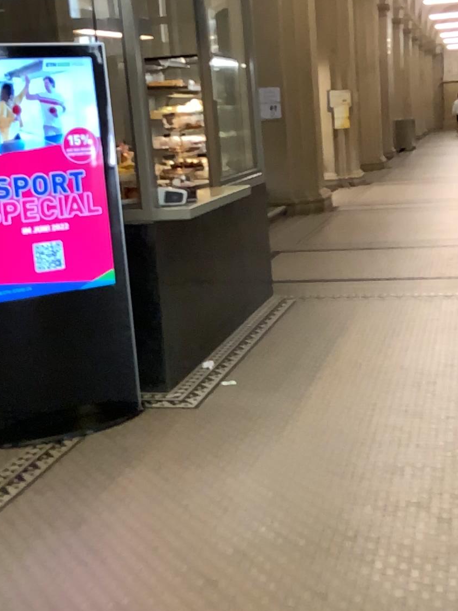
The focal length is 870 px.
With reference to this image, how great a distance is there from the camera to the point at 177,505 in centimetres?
334

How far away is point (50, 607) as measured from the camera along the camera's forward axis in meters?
2.73

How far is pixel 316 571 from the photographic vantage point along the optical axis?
278 cm

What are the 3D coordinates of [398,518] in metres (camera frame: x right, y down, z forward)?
(0.60, 0.75, 3.07)

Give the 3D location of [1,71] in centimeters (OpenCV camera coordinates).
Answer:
(-104, -107, 399)

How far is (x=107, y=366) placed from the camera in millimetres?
4491

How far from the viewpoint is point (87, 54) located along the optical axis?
4206 millimetres

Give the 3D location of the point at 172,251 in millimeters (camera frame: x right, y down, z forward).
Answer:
(-305, -296, 4777)

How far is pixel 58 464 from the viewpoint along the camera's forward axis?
3847 mm

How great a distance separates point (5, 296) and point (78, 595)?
5.76 feet

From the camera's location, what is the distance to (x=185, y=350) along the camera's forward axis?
4.94m

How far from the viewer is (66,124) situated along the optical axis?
4166mm

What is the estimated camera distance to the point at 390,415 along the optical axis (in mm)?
4066
